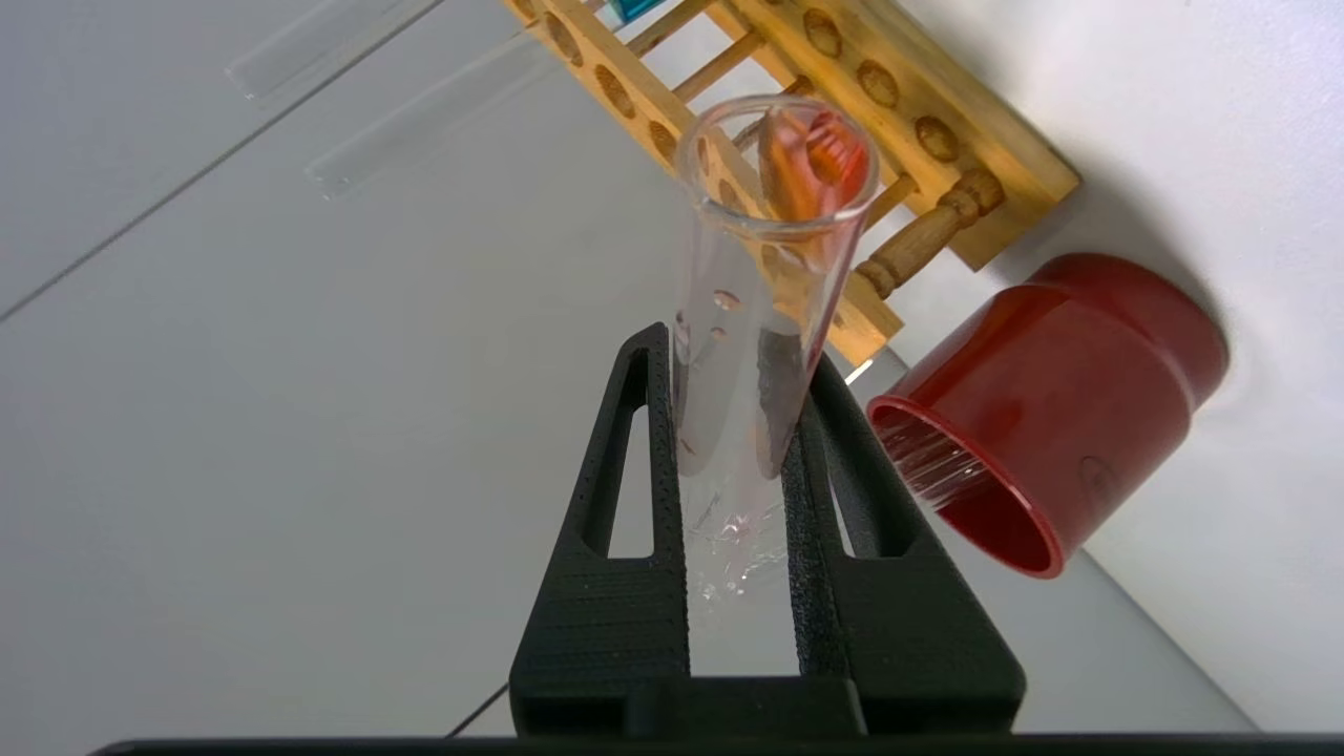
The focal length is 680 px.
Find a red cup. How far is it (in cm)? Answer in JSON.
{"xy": [1033, 418], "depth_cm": 20.3}
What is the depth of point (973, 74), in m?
0.222
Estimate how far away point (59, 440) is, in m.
0.437
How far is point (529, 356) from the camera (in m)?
0.436
